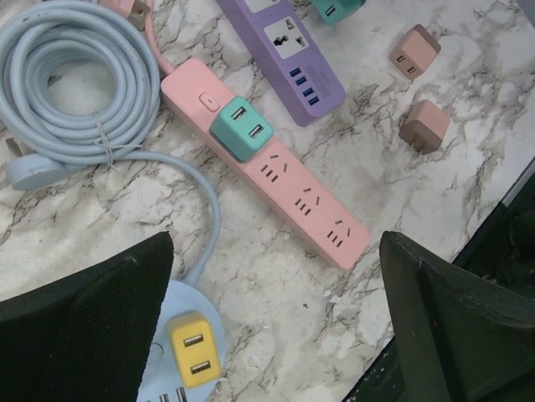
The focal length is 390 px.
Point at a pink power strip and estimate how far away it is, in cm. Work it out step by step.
Position in the image: (276, 175)
Endpoints: (247, 182), (284, 146)
Size in pixels = √((284 − 247)² + (182 − 146)²) = 52 px
Real size ≈ 4.6 cm
Distance = focal length × real size / size in pixels = 390 × 4.6 / 52 = 34.5 cm
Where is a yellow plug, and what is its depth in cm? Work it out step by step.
Position in the image: (195, 352)
Endpoints: (174, 354), (215, 343)
Size in pixels = √((215 − 174)² + (354 − 343)²) = 42 px
Real size ≈ 2.6 cm
Distance = focal length × real size / size in pixels = 390 × 2.6 / 42 = 24.1 cm
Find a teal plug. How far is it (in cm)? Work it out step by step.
Position in the image: (240, 128)
Endpoints: (221, 110), (261, 148)
Size in pixels = √((261 − 221)² + (148 − 110)²) = 55 px
Real size ≈ 4.0 cm
Distance = focal length × real size / size in pixels = 390 × 4.0 / 55 = 28.4 cm
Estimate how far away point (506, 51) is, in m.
0.524
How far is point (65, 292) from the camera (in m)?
0.086
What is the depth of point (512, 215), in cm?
46.8
